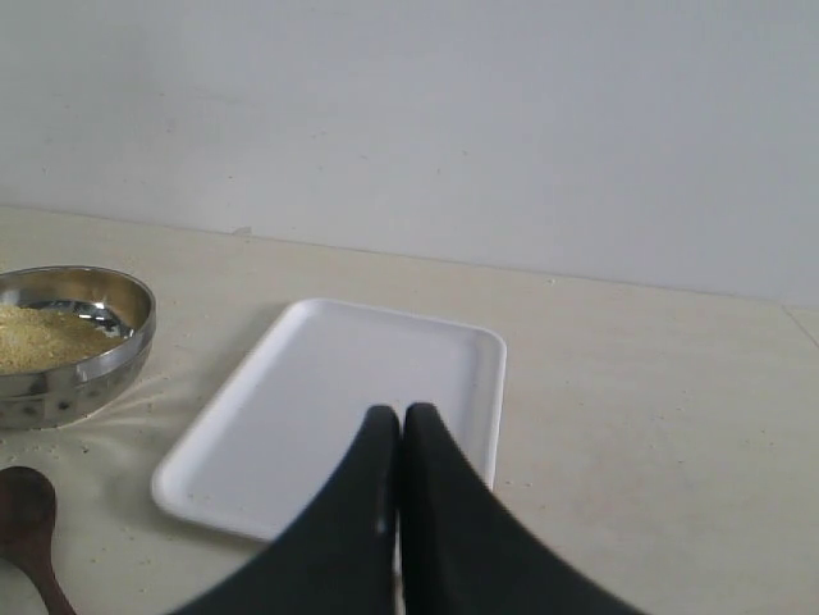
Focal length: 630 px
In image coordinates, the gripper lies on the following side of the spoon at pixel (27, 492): right.
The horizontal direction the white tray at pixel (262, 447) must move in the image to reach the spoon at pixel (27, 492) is left.
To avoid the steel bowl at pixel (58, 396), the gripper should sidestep right.
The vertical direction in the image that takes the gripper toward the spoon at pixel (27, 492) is down.
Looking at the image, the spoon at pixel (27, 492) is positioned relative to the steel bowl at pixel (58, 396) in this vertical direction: down.
